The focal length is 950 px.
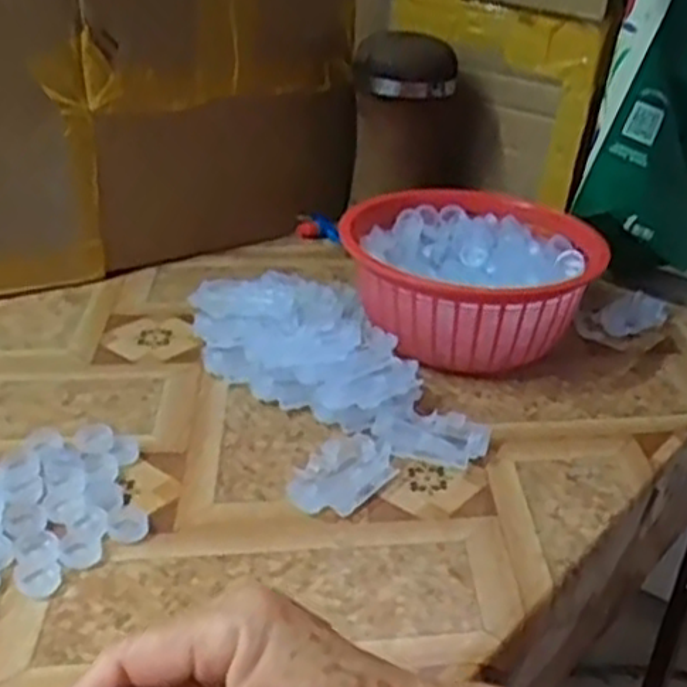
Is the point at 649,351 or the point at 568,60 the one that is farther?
the point at 568,60

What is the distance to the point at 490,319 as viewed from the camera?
2.130 feet

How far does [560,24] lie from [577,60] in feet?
0.114

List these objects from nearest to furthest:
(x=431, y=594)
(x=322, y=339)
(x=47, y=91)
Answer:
(x=431, y=594) → (x=322, y=339) → (x=47, y=91)

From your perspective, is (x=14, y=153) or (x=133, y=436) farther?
(x=14, y=153)

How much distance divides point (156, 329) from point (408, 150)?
0.300 meters

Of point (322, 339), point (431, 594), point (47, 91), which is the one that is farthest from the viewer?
point (47, 91)

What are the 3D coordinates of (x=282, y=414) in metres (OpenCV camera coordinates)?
(-0.039, 0.046, 0.618)

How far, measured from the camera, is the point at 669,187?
0.864 metres

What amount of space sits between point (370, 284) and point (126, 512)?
26.2cm

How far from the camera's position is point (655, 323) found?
78.3cm

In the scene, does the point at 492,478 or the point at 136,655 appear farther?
the point at 492,478

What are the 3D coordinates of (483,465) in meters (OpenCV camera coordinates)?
(0.086, 0.075, 0.575)

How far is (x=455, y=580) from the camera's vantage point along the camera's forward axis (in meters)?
0.481

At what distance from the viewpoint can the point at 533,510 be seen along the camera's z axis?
542 millimetres

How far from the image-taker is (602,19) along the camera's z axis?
0.872 meters

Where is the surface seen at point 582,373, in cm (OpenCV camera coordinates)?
(18.0, 2.2, 70.7)

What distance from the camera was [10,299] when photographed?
0.744 meters

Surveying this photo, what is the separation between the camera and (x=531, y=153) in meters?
0.932

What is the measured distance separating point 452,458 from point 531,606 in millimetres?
128

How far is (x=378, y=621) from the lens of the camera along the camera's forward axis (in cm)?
44.9

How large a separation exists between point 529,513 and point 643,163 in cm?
42.0

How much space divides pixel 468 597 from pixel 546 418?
206 millimetres
